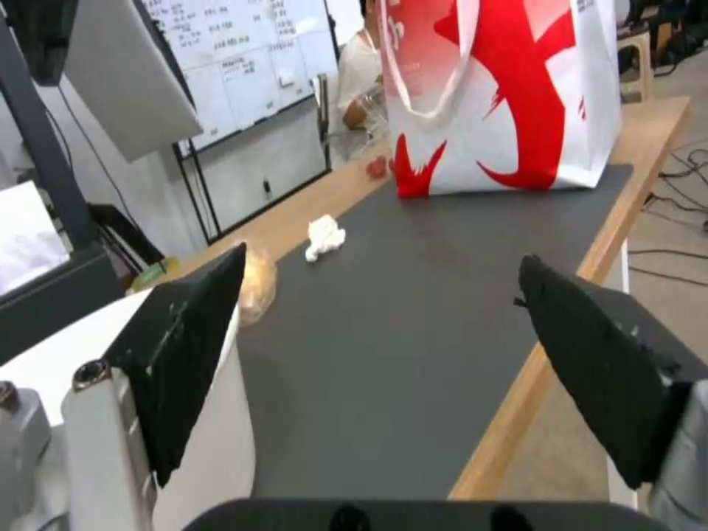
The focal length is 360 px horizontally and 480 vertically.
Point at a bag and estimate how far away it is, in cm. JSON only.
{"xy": [502, 89], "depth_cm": 42.1}
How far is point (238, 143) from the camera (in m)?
3.03
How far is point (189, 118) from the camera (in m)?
1.63
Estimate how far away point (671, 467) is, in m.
0.07
